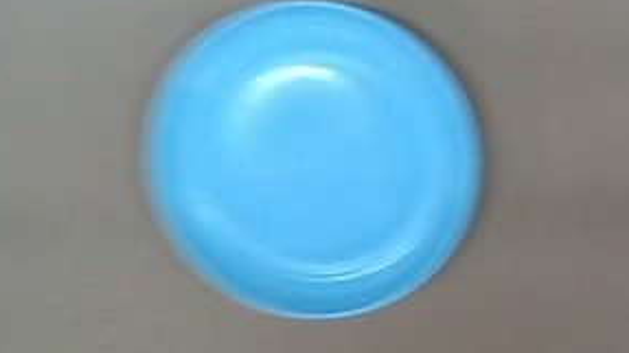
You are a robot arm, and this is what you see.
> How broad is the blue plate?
Around 20.8 centimeters
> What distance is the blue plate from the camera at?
Around 54.2 centimeters
